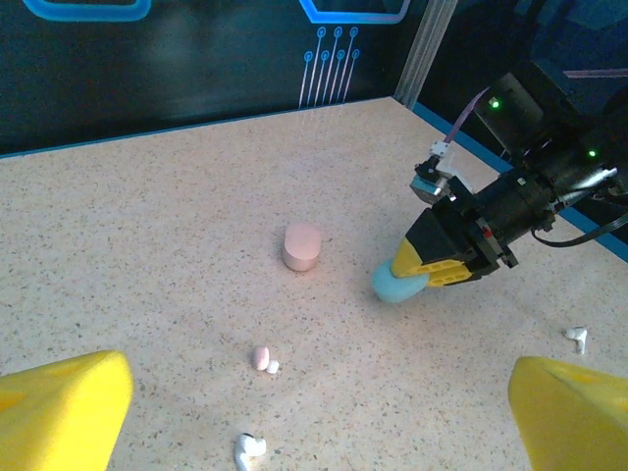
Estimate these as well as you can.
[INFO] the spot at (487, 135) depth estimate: 75.1 cm
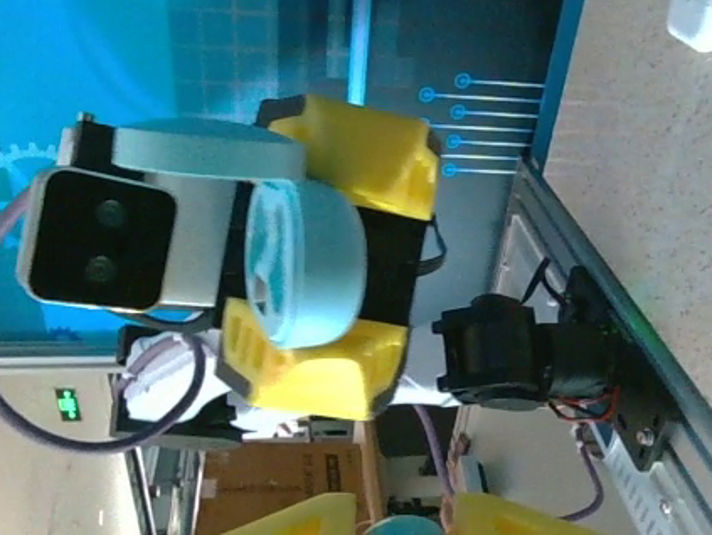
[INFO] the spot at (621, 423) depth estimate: 52.4 cm
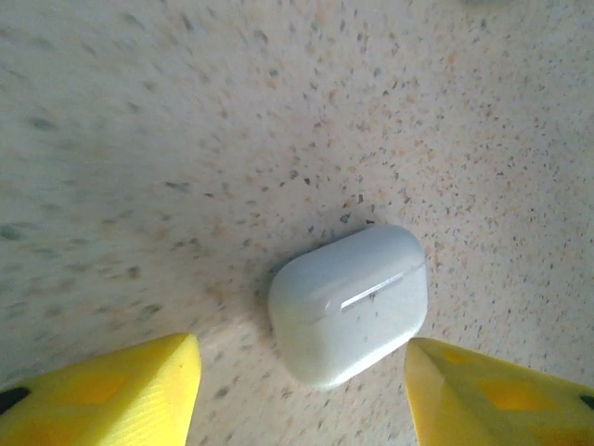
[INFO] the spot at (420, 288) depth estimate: 12.6 cm
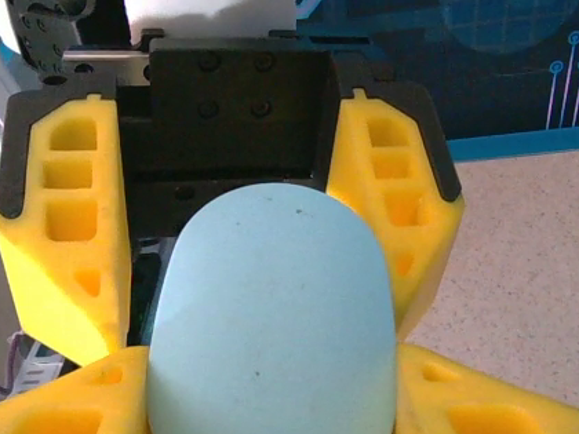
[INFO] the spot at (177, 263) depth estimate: 9.6 cm
